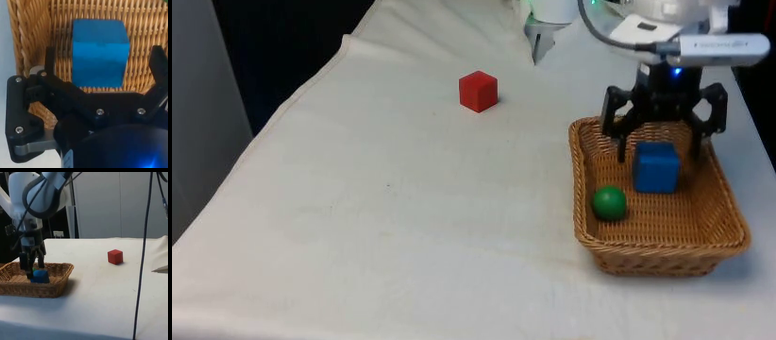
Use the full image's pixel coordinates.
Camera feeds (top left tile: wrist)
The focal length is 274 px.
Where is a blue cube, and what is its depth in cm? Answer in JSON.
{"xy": [98, 52], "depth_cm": 23.7}
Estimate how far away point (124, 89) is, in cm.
33.1
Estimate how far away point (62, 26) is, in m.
0.281
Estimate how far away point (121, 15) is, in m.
0.272
